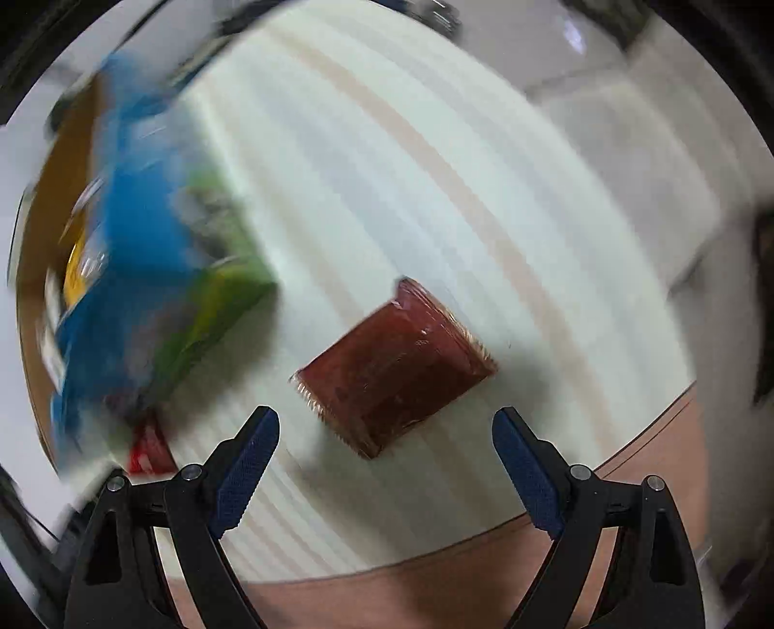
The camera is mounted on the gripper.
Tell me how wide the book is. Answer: I don't see any book in this image.
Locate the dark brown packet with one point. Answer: column 396, row 363
